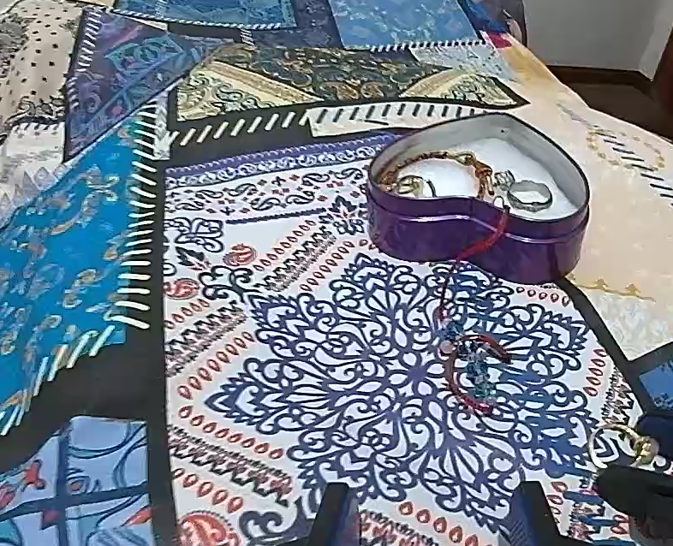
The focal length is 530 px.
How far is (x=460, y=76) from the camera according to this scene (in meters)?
0.379

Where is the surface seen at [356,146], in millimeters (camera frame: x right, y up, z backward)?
(10, 73, -300)

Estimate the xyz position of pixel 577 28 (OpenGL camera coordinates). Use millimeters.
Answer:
(846, 971, -1702)

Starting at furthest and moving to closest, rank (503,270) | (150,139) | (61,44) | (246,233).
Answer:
(61,44) > (150,139) > (246,233) > (503,270)

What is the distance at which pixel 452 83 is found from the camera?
1.193 feet

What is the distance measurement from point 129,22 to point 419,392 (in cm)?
54.2

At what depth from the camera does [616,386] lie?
172mm

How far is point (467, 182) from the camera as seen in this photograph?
240 millimetres

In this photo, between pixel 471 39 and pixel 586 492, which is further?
pixel 471 39

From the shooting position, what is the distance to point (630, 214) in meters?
0.250

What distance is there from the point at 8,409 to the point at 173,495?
0.103 m

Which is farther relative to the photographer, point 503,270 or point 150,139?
point 150,139

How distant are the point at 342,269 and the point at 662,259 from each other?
152 mm

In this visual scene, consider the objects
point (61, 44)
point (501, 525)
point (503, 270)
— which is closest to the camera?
point (501, 525)

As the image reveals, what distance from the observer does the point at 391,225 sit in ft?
0.759

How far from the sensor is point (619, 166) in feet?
0.927

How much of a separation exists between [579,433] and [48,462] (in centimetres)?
17.3

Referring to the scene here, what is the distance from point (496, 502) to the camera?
14.2cm

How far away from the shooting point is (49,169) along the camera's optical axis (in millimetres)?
400

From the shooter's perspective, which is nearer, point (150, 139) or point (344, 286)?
point (344, 286)

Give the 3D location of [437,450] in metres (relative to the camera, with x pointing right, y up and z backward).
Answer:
(0.032, -0.057, -0.161)

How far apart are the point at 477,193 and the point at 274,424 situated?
138 millimetres

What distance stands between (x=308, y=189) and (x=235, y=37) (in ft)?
1.503
